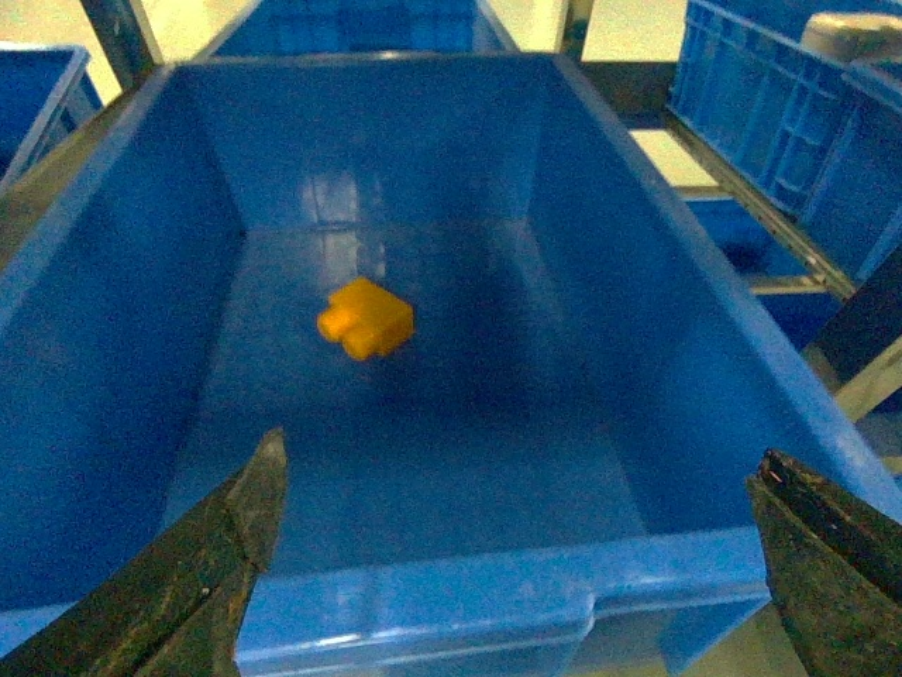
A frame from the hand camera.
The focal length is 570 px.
Relative to the gripper's current aim, how far over and up or down is the large deep blue bin? 0.8 inches left, then 2.8 inches down
The orange-yellow block — depth? 17.9 inches
From the fingertips, how far forward (along the gripper axis) is the large deep blue bin? 1.1 inches
For the orange-yellow block, what's the left/right correction for the gripper? 3.3 inches left
